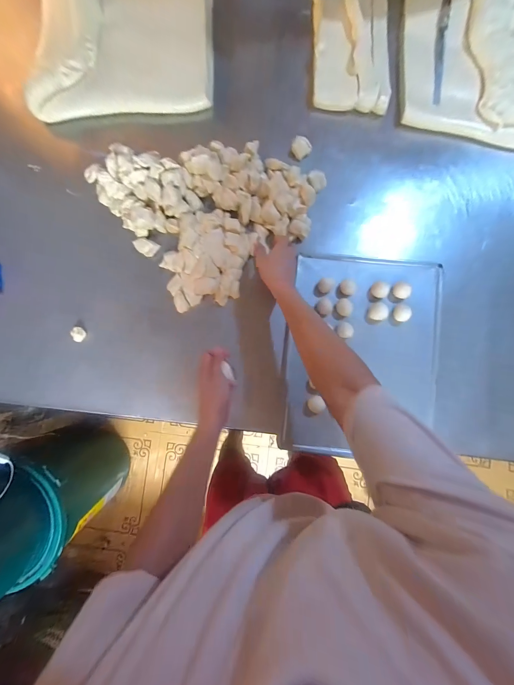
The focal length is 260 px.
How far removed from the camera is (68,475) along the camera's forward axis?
1.127m

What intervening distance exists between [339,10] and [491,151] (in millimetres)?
482

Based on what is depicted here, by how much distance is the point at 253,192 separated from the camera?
2.001 feet

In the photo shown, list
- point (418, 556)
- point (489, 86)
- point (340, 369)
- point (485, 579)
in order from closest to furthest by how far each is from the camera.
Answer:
point (485, 579)
point (418, 556)
point (340, 369)
point (489, 86)

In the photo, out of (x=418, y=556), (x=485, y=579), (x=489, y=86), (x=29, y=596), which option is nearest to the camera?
(x=485, y=579)

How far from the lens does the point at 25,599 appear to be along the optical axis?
4.437 feet

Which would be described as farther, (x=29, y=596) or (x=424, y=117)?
(x=29, y=596)

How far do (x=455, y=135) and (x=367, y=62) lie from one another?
0.267m

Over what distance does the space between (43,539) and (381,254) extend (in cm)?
142.1

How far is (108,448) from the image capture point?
130.9cm

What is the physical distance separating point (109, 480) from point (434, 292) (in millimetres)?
1540

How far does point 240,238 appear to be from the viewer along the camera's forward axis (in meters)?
0.597

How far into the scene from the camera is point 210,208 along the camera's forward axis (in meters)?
0.642

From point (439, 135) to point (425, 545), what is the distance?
828 mm

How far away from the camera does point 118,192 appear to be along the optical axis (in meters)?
0.625

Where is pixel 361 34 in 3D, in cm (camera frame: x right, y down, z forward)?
(24.2, -71.1, 60.2)

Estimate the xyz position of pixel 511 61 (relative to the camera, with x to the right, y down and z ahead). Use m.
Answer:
(0.555, -0.615, 0.570)

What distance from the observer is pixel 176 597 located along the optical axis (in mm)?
266

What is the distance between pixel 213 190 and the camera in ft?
1.996

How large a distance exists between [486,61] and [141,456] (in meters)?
1.910

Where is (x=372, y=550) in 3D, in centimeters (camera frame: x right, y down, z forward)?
(10.0, 18.0, 22.6)

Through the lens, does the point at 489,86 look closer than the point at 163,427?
Yes

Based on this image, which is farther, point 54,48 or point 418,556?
point 54,48
